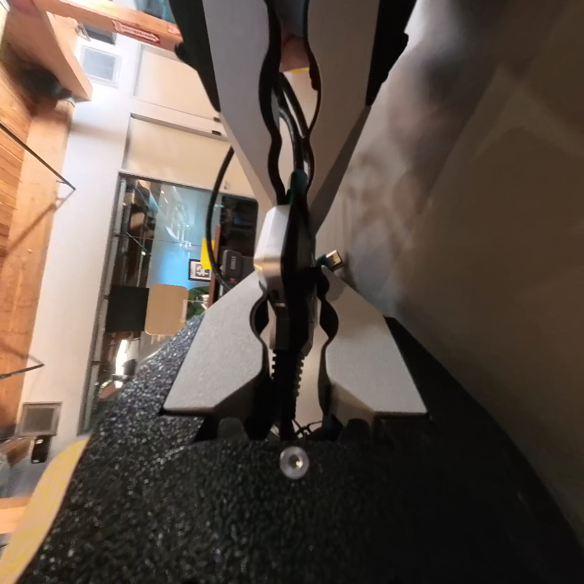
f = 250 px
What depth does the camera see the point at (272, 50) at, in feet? It's roughly 0.3 feet from the lens.
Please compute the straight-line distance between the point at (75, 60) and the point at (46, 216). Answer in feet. About 6.7 feet, straight-line.
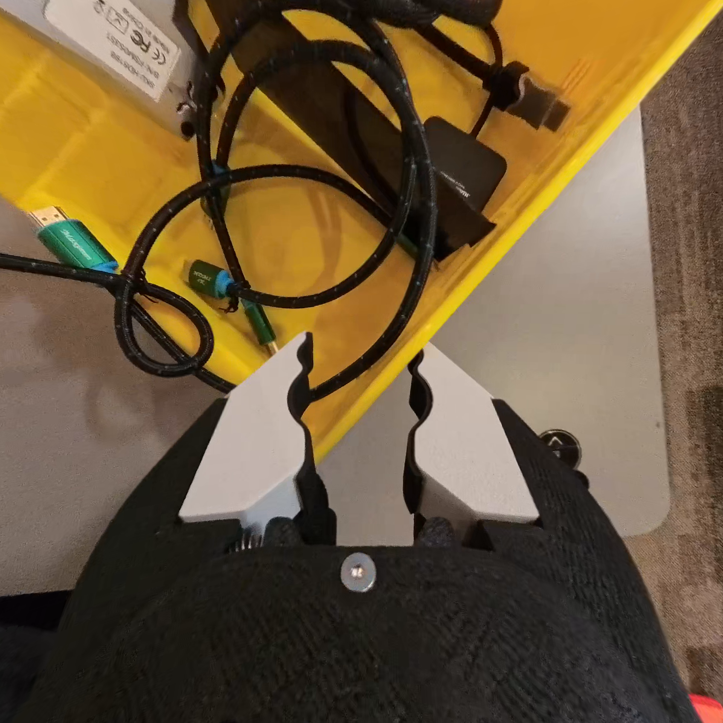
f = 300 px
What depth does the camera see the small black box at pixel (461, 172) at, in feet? It's roughly 0.6 feet from the lens.
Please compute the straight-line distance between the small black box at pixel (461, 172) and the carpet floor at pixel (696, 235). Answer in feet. About 3.9 feet, straight-line.
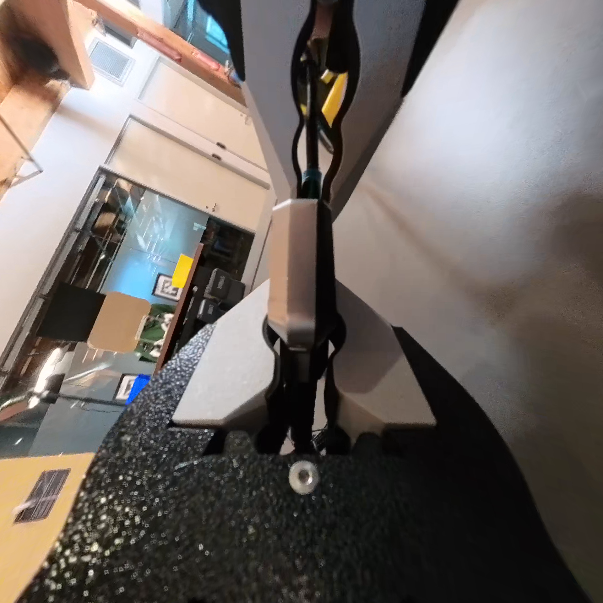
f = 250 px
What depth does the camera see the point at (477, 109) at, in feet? It's roughly 0.5 feet from the lens.
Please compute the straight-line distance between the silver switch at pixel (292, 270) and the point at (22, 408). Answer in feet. About 15.1 feet, straight-line.
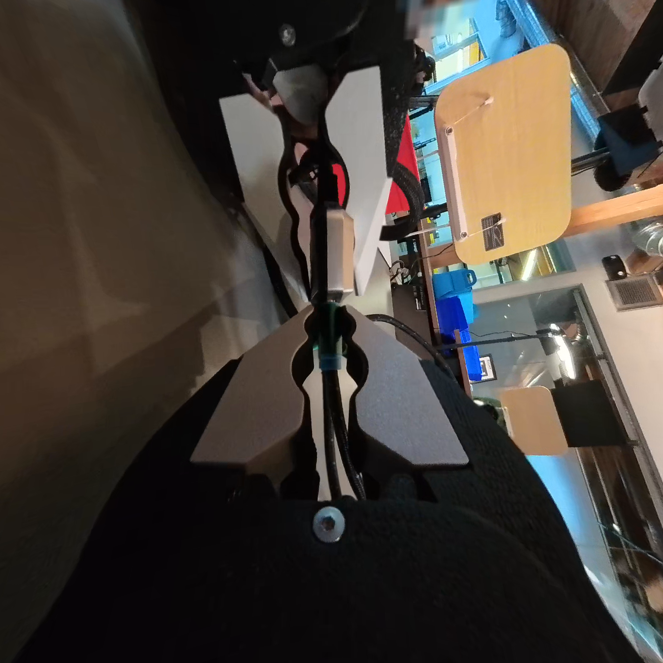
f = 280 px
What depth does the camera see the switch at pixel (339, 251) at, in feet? It's roughly 0.4 feet from the lens.
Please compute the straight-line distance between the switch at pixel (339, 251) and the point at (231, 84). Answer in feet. About 0.3 feet, straight-line.
